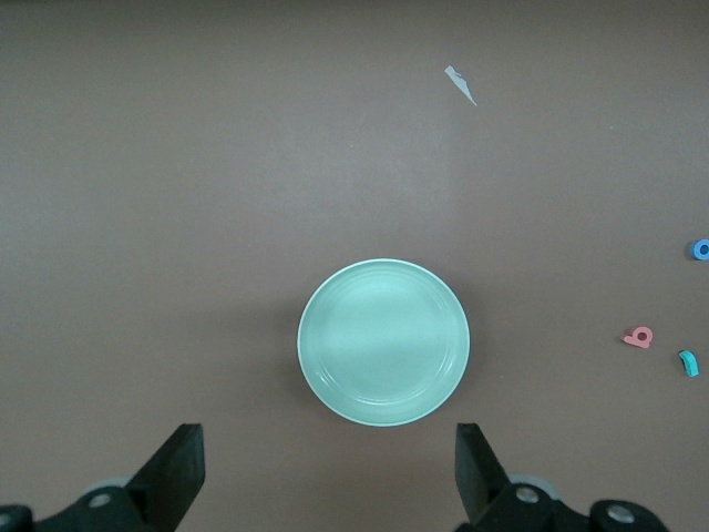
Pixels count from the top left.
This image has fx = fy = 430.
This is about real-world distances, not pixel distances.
| point (442,136) to point (550,498) straight line | 44.5 centimeters |
| point (183,408) depth value | 52.5 centimeters |
| estimated depth of point (377,387) | 51.3 centimeters |
| range to point (624,359) | 51.7 centimeters |
| point (443,155) to point (562,388) dist | 31.5 centimeters |
| depth of point (443,155) | 49.4 centimeters |
| camera depth of point (442,136) | 49.2 centimeters |
| distance from camera to point (550,498) | 10.3 centimeters |
